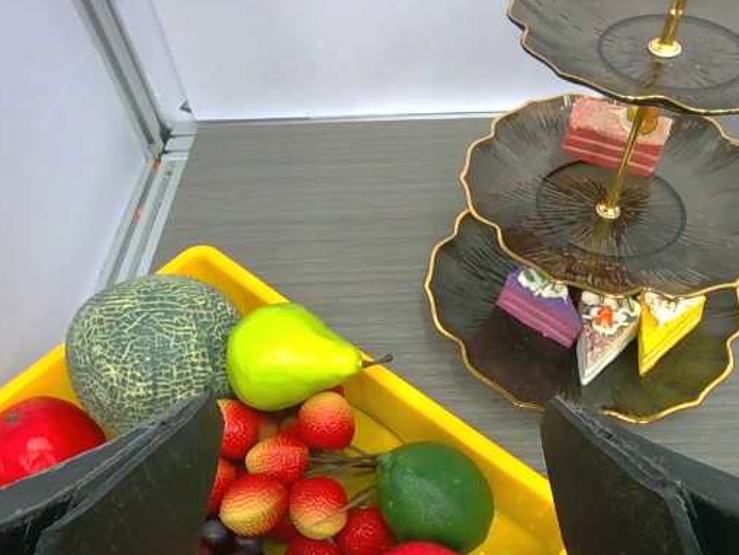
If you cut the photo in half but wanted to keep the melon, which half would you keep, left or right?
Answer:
Left
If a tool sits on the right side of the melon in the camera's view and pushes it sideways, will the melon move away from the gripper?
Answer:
Yes
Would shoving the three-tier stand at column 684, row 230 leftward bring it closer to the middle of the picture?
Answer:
Yes
